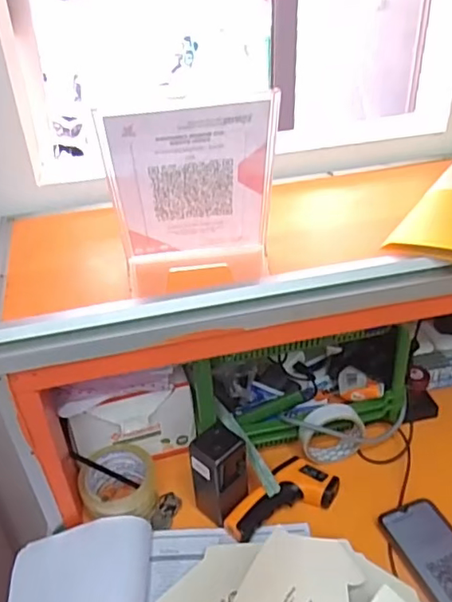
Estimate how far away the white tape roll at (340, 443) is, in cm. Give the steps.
Edges: (298, 433), (364, 433)
True size ≈ 9.1 cm
Apparent size = 364 − 298 = 66 px
Focal length ≈ 560 px
Depth = focal length × true size ÷ apparent size = 560 × 9.1 ÷ 66 = 77.2 cm
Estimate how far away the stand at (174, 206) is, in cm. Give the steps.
Edges: (185, 99), (185, 292)
True size ≈ 19.8 cm
Apparent size = 292 − 99 = 193 px
Depth = focal length × true size ÷ apparent size = 560 × 19.8 ÷ 193 = 57.5 cm
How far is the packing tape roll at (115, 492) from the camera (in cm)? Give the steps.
Edges: (76, 481), (157, 481)
True size ≈ 10.5 cm
Apparent size = 157 − 76 = 81 px
Depth = focal length × true size ÷ apparent size = 560 × 10.5 ÷ 81 = 72.6 cm
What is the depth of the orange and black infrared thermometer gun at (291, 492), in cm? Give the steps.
Edges: (224, 526), (339, 478)
True size ≈ 15.8 cm
Apparent size = √((339 − 224)² + (526 − 478)²) = 125 px
Depth = focal length × true size ÷ apparent size = 560 × 15.8 ÷ 125 = 70.8 cm
